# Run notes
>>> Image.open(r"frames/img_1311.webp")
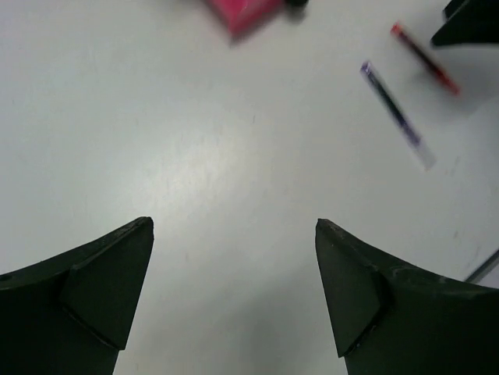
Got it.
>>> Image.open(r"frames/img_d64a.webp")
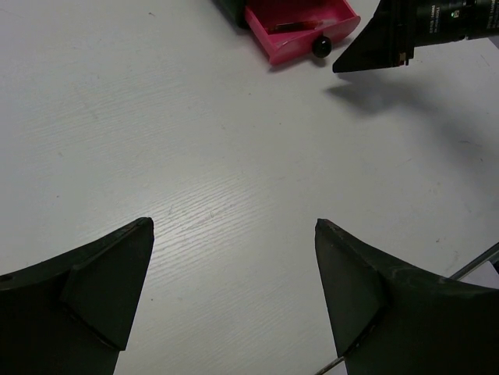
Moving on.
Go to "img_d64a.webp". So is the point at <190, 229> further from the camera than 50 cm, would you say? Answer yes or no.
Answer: no
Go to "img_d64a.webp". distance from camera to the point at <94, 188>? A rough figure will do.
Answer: 35 cm
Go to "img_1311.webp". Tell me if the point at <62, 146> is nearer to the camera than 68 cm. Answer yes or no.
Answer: yes
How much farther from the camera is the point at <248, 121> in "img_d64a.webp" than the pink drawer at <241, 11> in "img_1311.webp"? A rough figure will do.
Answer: 10 cm
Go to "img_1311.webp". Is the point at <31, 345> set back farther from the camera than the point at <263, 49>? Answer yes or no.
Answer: no
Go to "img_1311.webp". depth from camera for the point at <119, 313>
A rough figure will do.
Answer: 11 cm
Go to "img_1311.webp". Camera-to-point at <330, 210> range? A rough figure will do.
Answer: 33 cm
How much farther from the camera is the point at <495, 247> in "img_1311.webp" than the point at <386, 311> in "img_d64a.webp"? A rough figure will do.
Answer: 27 cm
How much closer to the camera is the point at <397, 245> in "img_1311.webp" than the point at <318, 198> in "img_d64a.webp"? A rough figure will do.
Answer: 6 cm
